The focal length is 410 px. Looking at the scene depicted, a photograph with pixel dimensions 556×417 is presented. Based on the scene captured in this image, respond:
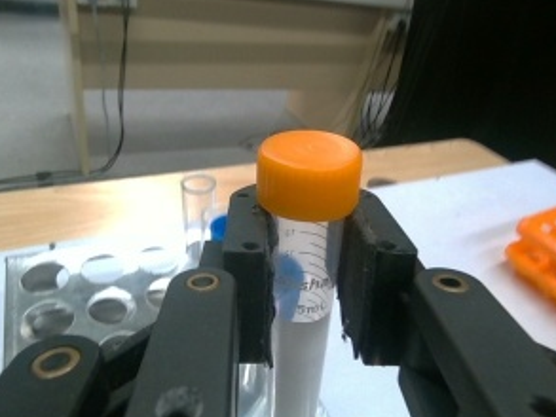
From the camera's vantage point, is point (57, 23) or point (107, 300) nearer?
point (107, 300)

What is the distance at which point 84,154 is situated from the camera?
4.961 ft

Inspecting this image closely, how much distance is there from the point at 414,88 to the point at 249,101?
1212 mm

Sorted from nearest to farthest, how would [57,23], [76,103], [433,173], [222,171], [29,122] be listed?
[222,171] < [433,173] < [76,103] < [29,122] < [57,23]

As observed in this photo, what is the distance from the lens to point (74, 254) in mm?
181

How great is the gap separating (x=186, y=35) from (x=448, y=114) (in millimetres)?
926

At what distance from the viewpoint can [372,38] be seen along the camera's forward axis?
67.65 inches

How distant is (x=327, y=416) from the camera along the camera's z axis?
0.219 meters

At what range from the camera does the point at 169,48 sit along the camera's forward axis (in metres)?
1.395

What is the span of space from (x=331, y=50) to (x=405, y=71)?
1.236ft

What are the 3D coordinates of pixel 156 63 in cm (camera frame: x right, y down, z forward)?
(-42.1, -50.1, 140.6)

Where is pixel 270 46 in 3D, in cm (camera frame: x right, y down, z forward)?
(-3.1, -61.2, 156.2)

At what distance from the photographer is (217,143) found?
193.0cm

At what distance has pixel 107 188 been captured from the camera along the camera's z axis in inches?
15.01

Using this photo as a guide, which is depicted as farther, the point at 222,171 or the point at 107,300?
the point at 222,171

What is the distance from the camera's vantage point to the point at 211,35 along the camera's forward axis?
56.49 inches

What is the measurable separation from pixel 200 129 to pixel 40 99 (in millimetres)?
806

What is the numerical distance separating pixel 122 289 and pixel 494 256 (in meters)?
0.328

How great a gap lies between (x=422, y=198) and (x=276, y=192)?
0.379 m

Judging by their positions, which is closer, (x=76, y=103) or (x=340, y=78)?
(x=76, y=103)

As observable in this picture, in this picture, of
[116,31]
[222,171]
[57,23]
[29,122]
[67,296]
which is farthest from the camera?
[57,23]

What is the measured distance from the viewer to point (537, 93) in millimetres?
1173

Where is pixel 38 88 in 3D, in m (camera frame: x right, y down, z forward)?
(-1.247, -0.628, 2.082)
